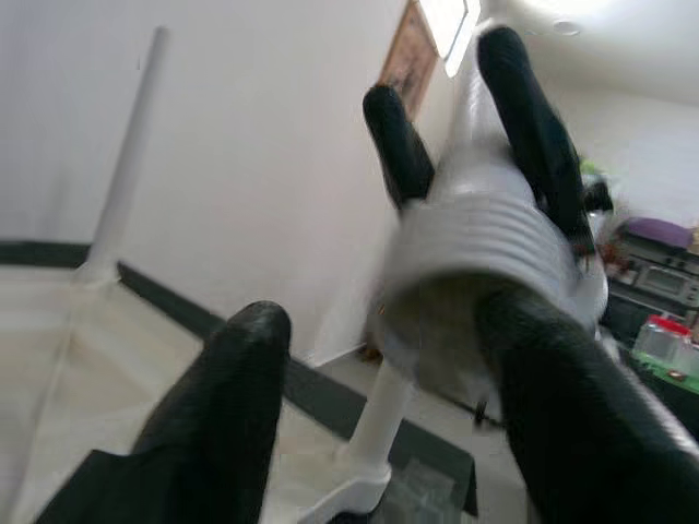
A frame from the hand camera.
What's the depth to the surface at (646, 500) (centimetres)? No need to be exact.
Around 6 centimeters

What's the depth to the surface at (115, 304) (centimetres)? No need to be exact.
Around 56 centimeters

What's the depth to the surface at (544, 331) (centimetres)? No need to be exact.
Around 8 centimeters

What's the depth to the surface at (205, 352) (centimetres)? No need to be exact.
Around 8 centimeters

